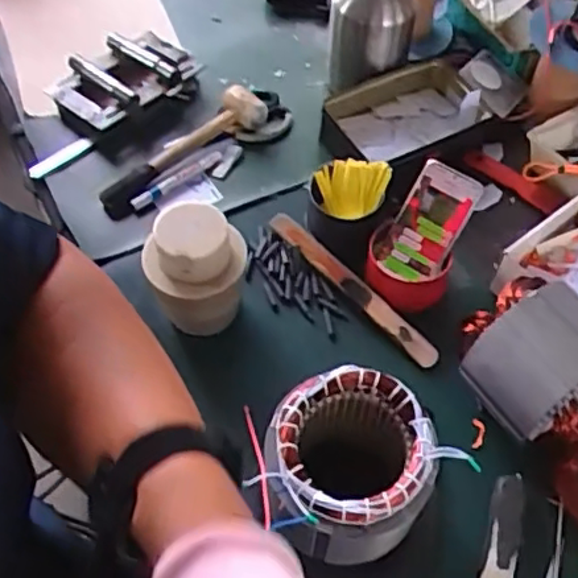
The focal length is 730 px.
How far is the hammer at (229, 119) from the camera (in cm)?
100.9
